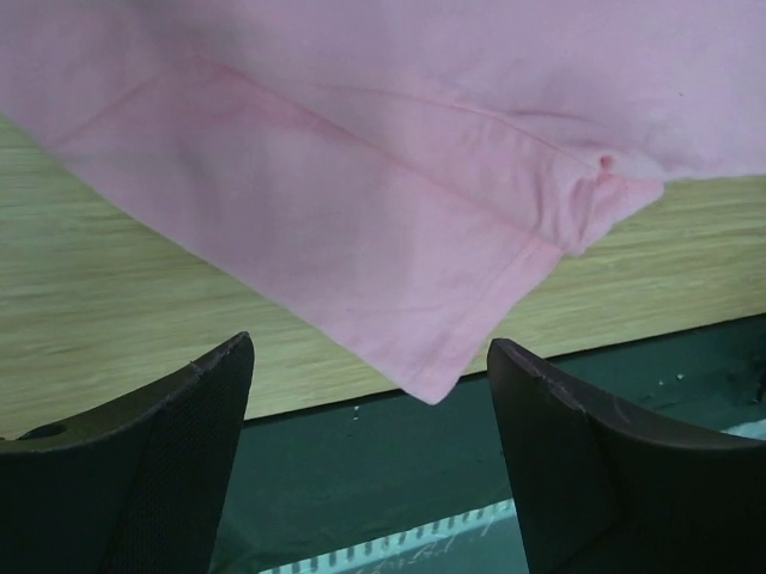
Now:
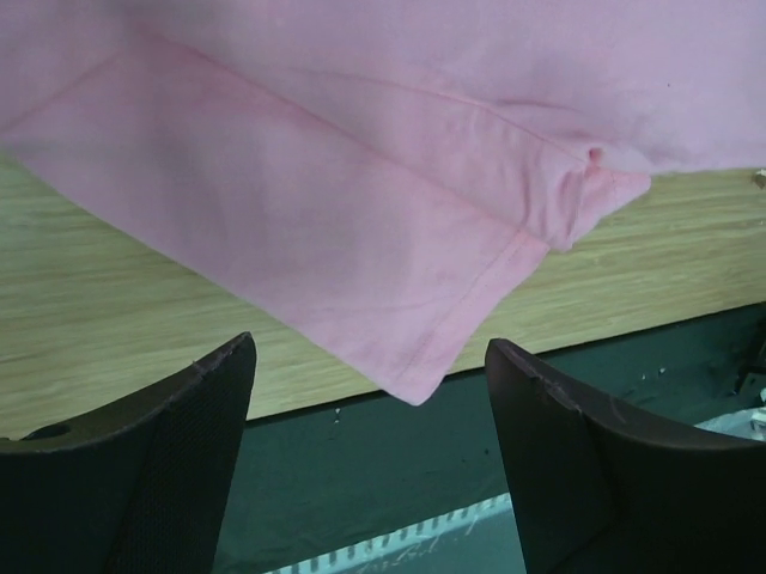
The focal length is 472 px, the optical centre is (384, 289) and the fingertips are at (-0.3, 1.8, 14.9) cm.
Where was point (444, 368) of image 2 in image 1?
[460, 368]
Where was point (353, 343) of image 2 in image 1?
[372, 343]
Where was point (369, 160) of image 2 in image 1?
[390, 168]
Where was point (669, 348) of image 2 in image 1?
[687, 354]
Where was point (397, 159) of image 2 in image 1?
[415, 167]
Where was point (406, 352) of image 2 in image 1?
[423, 352]
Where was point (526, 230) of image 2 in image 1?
[539, 235]
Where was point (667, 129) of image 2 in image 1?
[680, 138]
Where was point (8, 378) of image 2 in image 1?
[56, 368]
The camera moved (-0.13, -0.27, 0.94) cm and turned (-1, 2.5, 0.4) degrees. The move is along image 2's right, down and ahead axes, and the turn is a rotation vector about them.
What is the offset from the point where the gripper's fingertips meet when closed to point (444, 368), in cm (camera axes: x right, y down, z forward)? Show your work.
Match in image 1: (460, 368)
Lens distortion: small
Corrected for the turn = (460, 368) rotated by (1, -2.5, -0.4) degrees = (439, 359)
Shift in y = 359 − 368 = -9 px, too small to triangulate
Depth ≈ 23.5 cm
Right of the camera = (x − centre x) × depth / focal length = (444 − 384) × 23.5 / 472 = 3.0 cm
Down from the camera = (y − centre y) × depth / focal length = (368 − 289) × 23.5 / 472 = 3.9 cm
Offset = (right, down, depth) − fingertips = (3.0, 3.9, 23.5) − (-0.3, 1.8, 14.9) = (3.3, 2.1, 8.6) cm
Is that point where the fingertips would close? no
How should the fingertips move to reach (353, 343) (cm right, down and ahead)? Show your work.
Match in image 1: (372, 343)
Lens distortion: small
Corrected for the turn = (372, 343) rotated by (1, -2.5, -0.4) degrees = (352, 335)
Shift in y = 335 − 343 = -8 px, too small to triangulate
Depth ≈ 20.6 cm
Right of the camera = (x − centre x) × depth / focal length = (353 − 384) × 20.6 / 472 = -1.4 cm
Down from the camera = (y − centre y) × depth / focal length = (343 − 289) × 20.6 / 472 = 2.4 cm
Offset = (right, down, depth) − fingertips = (-1.4, 2.4, 20.6) − (-0.3, 1.8, 14.9) = (-1.1, 0.6, 5.7) cm
Is that point where the fingertips would close? no
